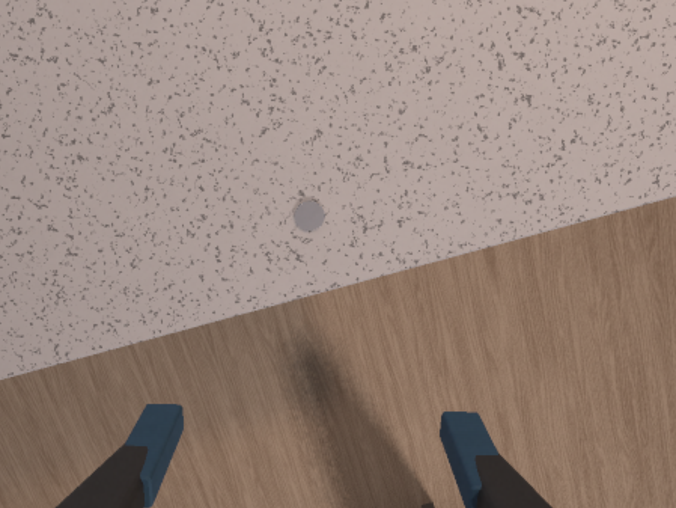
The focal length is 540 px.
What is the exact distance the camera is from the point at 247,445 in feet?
4.927

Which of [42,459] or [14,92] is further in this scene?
[42,459]

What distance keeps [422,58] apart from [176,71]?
6.52 inches

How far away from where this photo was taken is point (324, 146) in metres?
0.380

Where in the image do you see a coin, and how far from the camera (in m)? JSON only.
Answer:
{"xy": [309, 216], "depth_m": 0.390}

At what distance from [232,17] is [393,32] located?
0.107 meters

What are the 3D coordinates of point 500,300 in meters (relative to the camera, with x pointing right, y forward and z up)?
(0.422, 1.439, -0.122)

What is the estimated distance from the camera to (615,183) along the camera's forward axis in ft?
1.317

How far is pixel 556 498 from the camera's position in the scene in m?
1.615

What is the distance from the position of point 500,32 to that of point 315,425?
1.304 m

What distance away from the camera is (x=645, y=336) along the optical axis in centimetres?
149.5

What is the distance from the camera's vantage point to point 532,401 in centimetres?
152.5

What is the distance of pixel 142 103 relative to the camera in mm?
363

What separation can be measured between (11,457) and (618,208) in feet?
5.427

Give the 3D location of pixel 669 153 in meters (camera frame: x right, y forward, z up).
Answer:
(0.234, 0.399, 0.072)

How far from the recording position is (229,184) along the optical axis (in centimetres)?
38.2
